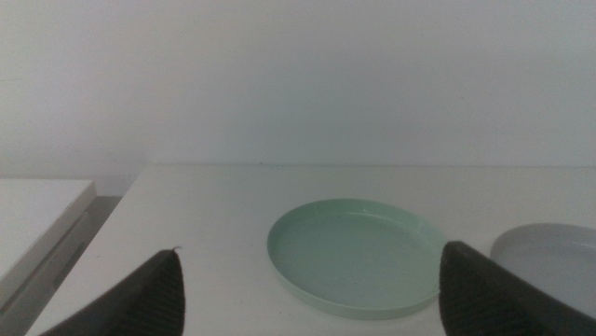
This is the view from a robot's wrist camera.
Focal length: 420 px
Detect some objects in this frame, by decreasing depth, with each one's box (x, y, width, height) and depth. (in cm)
1. gray plate: [491, 224, 105, 94], 43.9 cm
2. green plate: [267, 199, 179, 120], 43.5 cm

